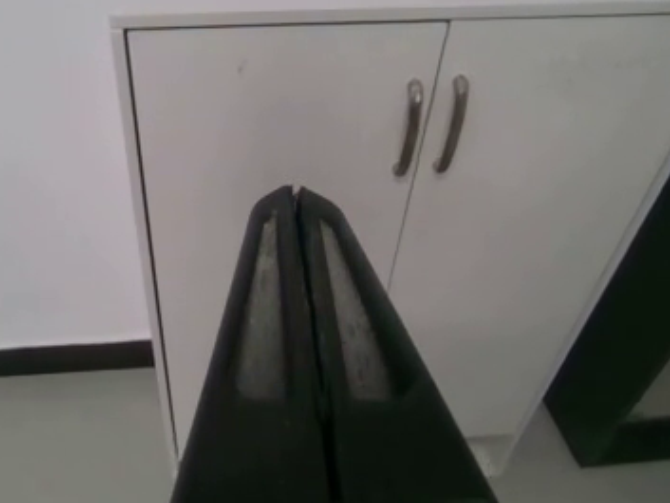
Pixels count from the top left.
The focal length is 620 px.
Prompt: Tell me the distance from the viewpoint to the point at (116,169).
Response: About 0.724 m

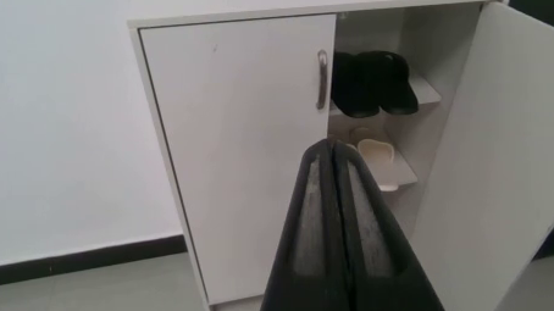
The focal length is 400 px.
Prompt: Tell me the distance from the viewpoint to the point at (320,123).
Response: About 0.559 m

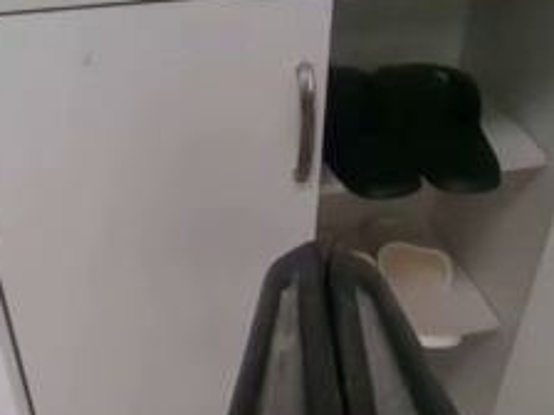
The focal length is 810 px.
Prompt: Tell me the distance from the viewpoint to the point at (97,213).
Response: About 0.509 m

